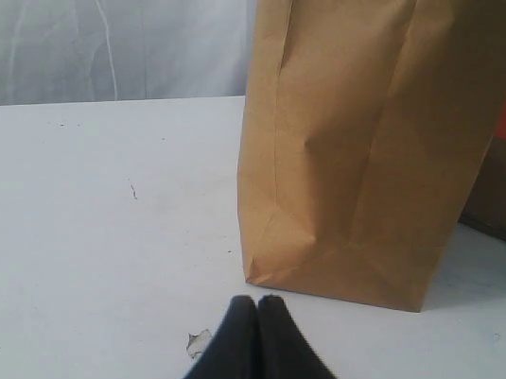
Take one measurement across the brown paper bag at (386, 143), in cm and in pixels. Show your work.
True size ~ 16.3 cm
Endpoints: (244, 124), (482, 156)
Size in the image = sqrt((482 - 244)**2 + (156 - 124)**2) = 240 px
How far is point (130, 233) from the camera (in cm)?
43.1
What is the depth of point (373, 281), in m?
0.359
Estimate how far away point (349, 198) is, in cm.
31.4
